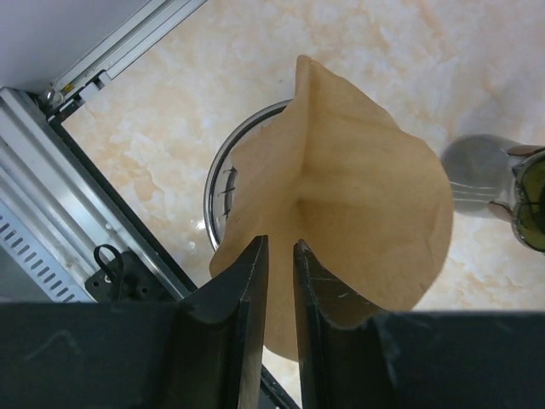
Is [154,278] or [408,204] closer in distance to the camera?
[408,204]

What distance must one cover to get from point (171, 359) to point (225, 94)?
34.7 centimetres

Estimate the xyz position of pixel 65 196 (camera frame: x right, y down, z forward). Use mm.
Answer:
(-238, -10, 373)

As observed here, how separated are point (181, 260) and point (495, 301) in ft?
1.244

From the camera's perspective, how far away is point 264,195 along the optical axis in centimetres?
14.1

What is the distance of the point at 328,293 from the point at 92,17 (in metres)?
0.390

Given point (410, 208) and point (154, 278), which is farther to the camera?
point (154, 278)

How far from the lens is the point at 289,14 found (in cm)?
33.7

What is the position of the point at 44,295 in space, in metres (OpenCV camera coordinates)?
(-0.278, 0.108, 0.394)

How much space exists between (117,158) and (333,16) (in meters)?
0.273

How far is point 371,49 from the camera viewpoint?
34.3 cm

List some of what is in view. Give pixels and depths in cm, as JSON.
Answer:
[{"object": "coffee filter", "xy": [358, 197], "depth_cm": 15.8}, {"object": "table", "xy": [410, 51], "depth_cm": 34.3}]

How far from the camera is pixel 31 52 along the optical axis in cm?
32.9

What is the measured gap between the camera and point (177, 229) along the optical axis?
1.248 ft

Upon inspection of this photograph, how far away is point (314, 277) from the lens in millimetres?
97

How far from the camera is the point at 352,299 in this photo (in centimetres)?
8.1

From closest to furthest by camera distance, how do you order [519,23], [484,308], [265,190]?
1. [265,190]
2. [519,23]
3. [484,308]

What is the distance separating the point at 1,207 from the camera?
1.222ft
